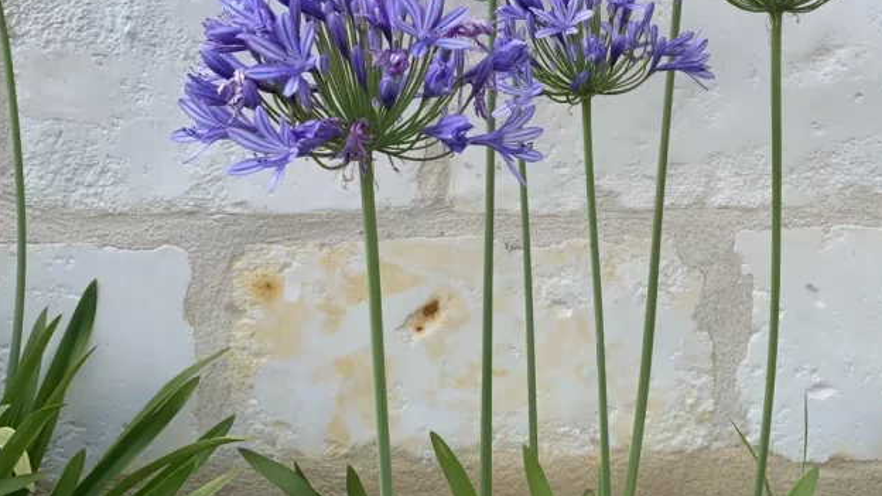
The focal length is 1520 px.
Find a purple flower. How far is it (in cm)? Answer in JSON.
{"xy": [354, 69], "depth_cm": 95.8}
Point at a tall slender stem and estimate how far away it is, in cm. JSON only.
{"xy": [486, 339], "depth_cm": 123.4}
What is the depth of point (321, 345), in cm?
151.4
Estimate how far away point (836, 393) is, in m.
1.545
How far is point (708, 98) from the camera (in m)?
1.515
